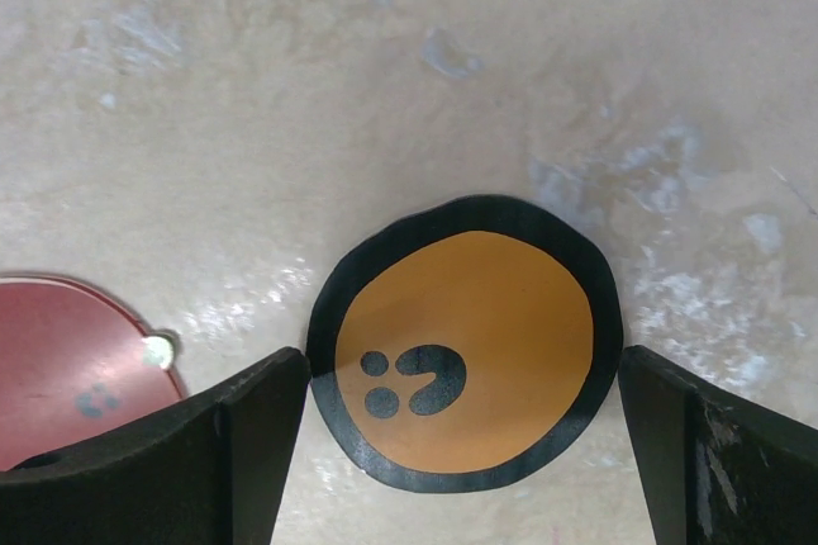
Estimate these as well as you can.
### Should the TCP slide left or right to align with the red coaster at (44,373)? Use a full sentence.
In this image, the red coaster at (44,373) sits on the gripper's left.

